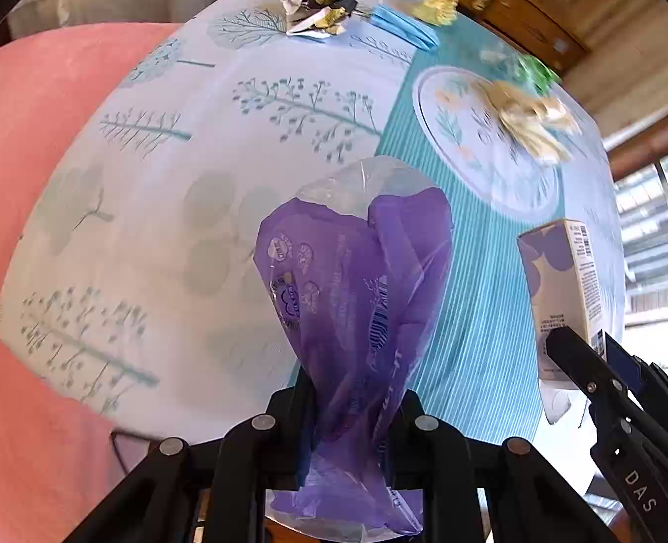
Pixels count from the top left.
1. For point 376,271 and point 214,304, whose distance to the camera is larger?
Point 214,304 is further.
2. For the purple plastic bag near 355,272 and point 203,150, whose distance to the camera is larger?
Point 203,150 is further.
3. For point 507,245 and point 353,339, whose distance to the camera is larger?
Point 507,245 is further.
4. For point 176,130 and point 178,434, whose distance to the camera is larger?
Point 176,130 is further.
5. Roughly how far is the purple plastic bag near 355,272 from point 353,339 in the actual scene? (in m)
They're about 0.018 m apart.
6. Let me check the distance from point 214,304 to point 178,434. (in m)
Roughly 0.089 m.
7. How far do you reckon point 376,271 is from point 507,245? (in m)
The distance is about 0.236 m.
